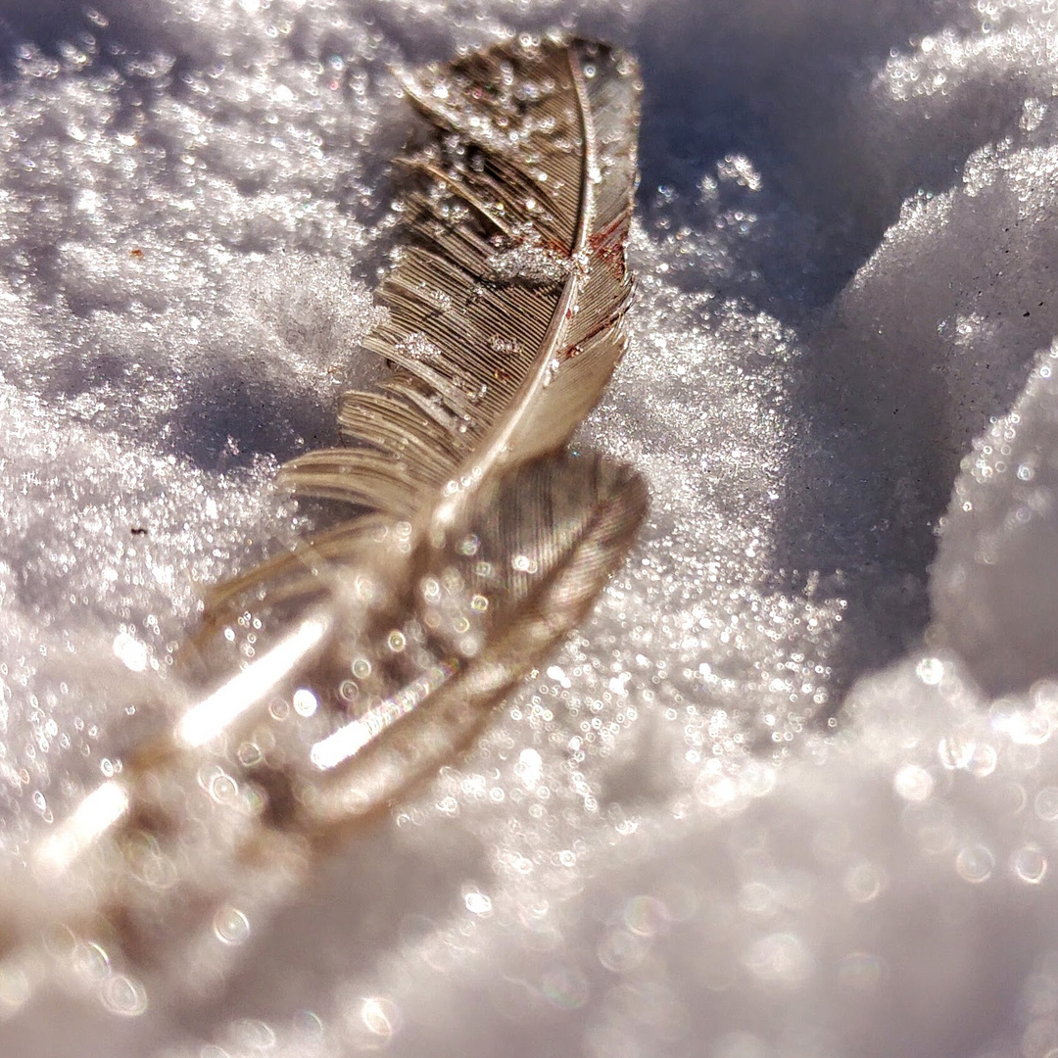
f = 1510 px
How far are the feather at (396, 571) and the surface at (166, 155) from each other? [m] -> 0.060 m
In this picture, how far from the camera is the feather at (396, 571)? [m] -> 0.120 m
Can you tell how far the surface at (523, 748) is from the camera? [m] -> 0.116 m
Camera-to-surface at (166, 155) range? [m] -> 0.154 m
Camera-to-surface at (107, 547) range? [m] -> 0.124 m
